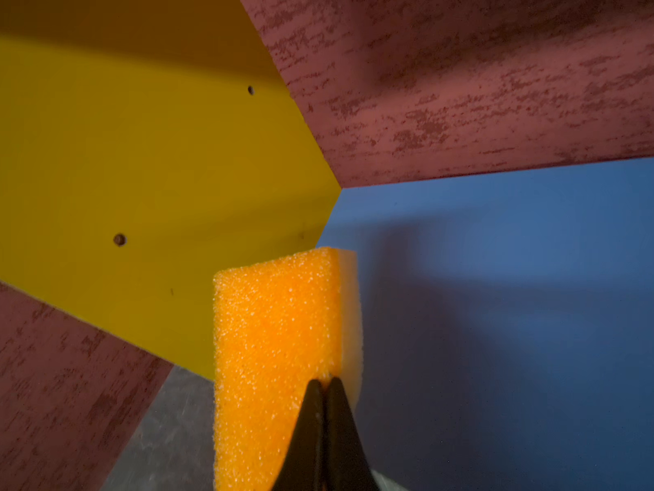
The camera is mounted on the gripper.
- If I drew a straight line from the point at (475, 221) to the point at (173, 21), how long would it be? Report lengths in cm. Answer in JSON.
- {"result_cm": 22.3}
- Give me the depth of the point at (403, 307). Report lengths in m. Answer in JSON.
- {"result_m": 0.182}
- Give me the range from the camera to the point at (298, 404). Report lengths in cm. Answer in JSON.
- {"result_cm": 9.5}
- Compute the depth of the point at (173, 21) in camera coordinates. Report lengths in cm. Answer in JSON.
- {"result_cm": 15.3}
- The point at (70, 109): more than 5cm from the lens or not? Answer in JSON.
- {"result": true}
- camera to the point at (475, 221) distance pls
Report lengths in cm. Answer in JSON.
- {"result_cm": 19.7}
